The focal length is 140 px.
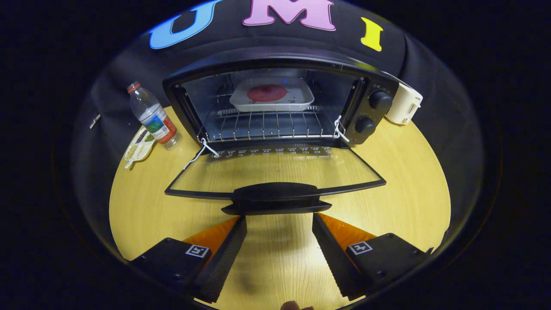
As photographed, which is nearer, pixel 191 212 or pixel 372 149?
pixel 191 212

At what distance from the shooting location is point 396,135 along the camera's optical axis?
32.7 cm

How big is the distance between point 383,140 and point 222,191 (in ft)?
1.349

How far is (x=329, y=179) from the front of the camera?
0.224m

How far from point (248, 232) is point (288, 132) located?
0.195 metres

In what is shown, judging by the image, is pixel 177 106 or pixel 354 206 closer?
pixel 177 106

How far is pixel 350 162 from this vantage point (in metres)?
0.249

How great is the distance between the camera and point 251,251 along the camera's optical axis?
5.68 inches

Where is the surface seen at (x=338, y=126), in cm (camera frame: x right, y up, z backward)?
(10.6, 6.2, -22.5)

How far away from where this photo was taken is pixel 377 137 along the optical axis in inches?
12.17

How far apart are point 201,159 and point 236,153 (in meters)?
0.073

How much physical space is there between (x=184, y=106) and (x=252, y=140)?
13.6 cm

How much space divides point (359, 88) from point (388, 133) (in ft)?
0.982

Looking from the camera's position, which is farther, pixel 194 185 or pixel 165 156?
pixel 165 156

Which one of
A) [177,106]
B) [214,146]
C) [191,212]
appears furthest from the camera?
[214,146]

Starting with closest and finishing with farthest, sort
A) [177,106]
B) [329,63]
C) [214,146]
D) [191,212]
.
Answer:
[329,63]
[177,106]
[191,212]
[214,146]

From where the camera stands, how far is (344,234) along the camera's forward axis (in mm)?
89

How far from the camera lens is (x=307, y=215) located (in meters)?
0.184

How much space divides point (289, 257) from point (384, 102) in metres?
0.280

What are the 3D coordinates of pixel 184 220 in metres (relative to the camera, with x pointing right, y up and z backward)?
(-0.158, -0.121, -0.163)

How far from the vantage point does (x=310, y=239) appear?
15.8 centimetres

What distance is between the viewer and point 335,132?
0.229m

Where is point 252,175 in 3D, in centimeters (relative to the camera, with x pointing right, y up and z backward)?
(-4.5, -3.5, -22.9)
